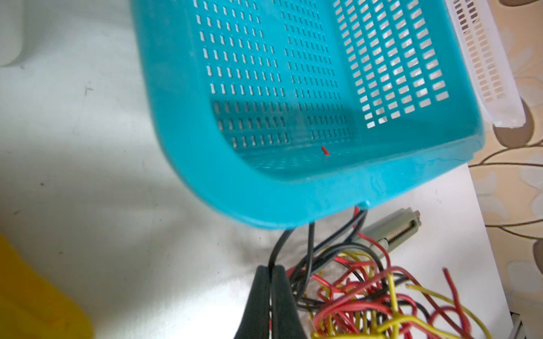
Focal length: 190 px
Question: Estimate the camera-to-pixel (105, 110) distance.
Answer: 12.2 centimeters

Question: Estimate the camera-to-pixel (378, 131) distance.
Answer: 22.8 centimeters

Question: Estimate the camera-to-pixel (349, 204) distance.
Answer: 6.5 centimeters

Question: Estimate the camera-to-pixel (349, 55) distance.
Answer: 24.5 centimeters

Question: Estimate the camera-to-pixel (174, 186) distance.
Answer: 13.4 centimeters

